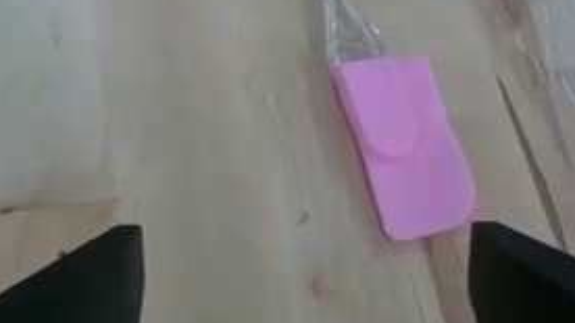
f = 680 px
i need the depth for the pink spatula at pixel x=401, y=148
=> Roughly 21.3 centimeters from the viewpoint.
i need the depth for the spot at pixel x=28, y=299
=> Roughly 7.7 centimeters from the viewpoint.
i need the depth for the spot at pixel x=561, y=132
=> Roughly 23.3 centimeters from the viewpoint.
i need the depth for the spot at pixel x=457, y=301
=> Roughly 20.3 centimeters from the viewpoint.
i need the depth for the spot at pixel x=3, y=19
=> Roughly 21.2 centimeters from the viewpoint.
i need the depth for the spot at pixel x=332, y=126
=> Roughly 21.8 centimeters from the viewpoint.
